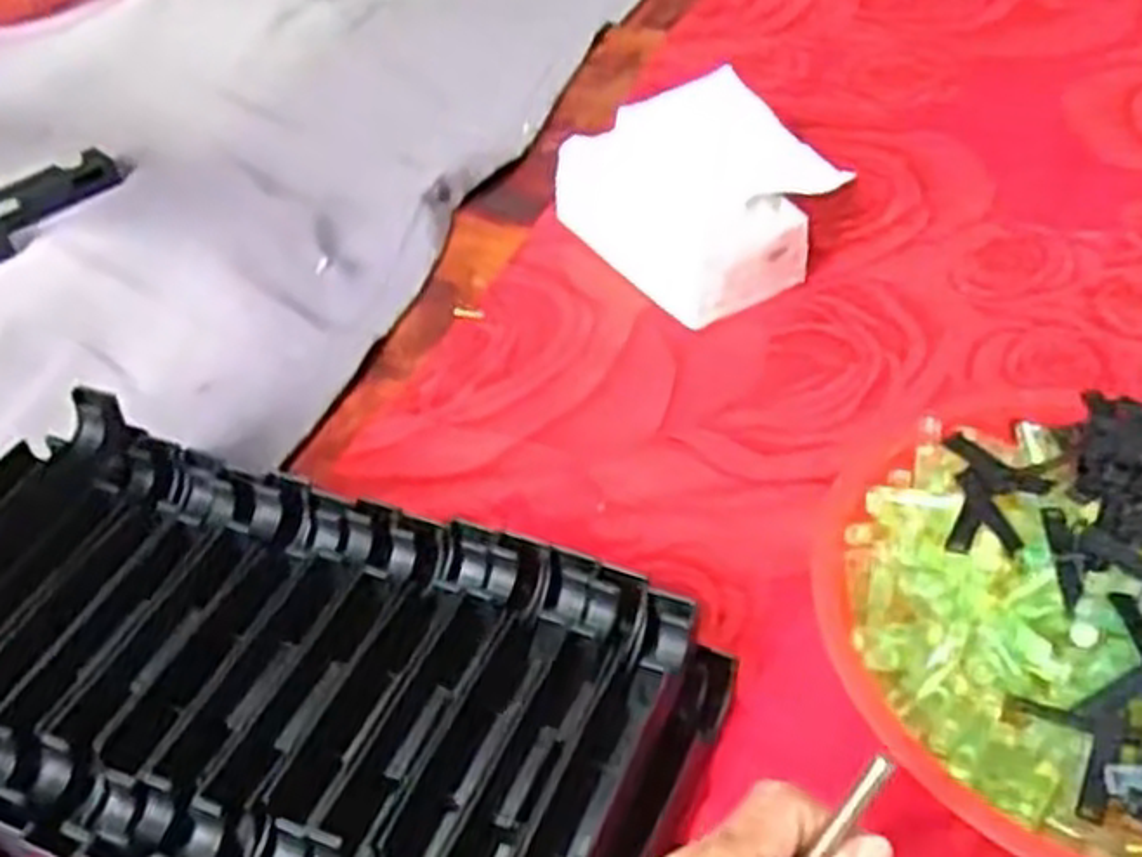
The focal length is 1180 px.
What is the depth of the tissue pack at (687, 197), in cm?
77.3
